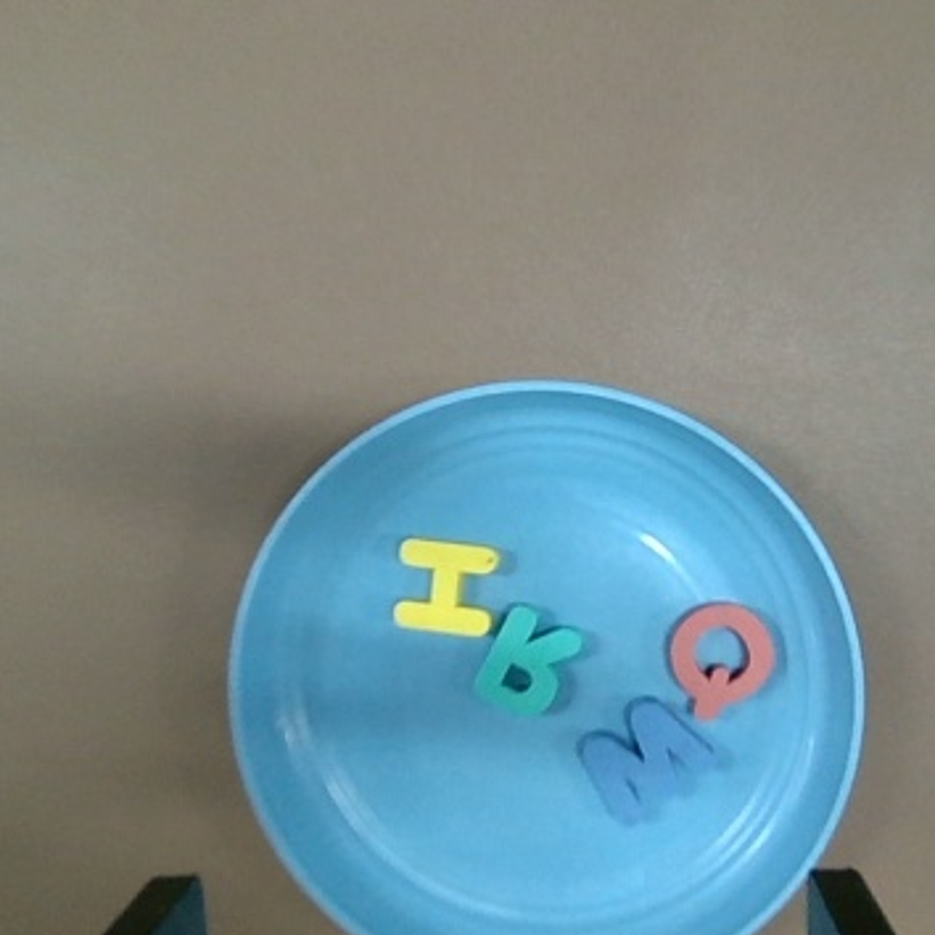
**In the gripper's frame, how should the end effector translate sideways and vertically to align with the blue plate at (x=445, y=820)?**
left 3.1 centimeters; down 6.2 centimeters

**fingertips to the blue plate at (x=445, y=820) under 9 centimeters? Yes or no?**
no

